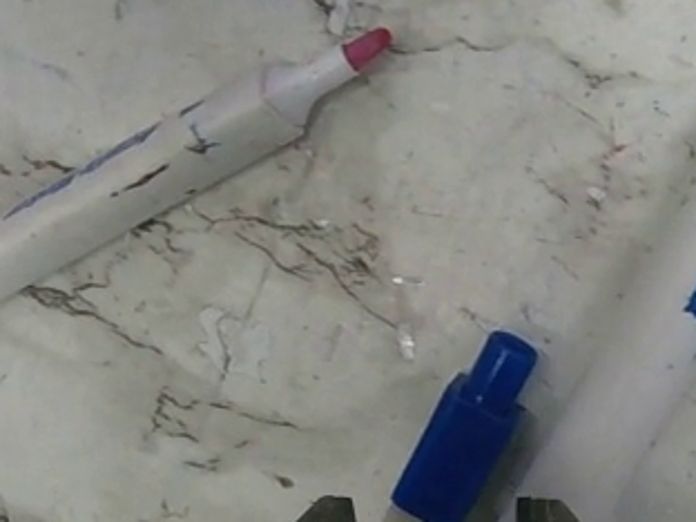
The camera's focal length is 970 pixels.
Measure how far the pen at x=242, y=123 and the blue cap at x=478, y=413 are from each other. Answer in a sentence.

A string stretched from the pen at x=242, y=123 to the blue cap at x=478, y=413 would measure 2 inches.

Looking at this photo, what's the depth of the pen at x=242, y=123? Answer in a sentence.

From the lens, the pen at x=242, y=123 is about 6 inches away.

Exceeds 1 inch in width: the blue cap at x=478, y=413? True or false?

false

